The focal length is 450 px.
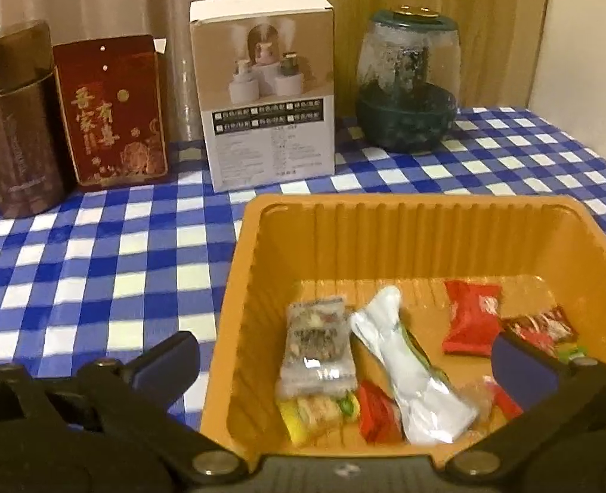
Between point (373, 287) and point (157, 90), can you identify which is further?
point (157, 90)

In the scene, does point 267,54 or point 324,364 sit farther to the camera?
point 267,54

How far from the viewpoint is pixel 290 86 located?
406mm

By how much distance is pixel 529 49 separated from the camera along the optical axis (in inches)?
23.56

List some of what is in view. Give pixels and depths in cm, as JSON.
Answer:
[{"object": "white wrapper", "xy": [407, 375], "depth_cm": 25.3}, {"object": "brown tin", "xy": [12, 118], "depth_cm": 36.2}, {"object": "red packet", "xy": [469, 316], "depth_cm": 28.9}, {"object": "orange plastic tray", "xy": [418, 231], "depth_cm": 33.3}, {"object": "red box", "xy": [114, 112], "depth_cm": 40.7}, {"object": "white carton", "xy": [266, 88], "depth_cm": 40.2}]

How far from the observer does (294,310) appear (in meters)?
0.31

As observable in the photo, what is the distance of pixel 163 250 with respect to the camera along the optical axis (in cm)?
38.4

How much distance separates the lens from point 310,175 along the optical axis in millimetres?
474

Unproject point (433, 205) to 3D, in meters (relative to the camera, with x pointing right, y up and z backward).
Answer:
(0.098, 0.031, -0.324)

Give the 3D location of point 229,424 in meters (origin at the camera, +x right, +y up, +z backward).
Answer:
(-0.035, -0.080, -0.190)

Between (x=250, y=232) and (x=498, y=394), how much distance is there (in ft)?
0.64

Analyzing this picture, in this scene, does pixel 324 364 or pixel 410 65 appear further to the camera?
pixel 410 65

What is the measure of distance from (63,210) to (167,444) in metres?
0.44

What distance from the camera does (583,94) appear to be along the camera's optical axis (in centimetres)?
53.9

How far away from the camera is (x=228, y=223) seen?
0.42m

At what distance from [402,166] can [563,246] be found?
22.1 centimetres

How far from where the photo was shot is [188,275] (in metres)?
0.36

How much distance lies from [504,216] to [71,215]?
41.5 cm
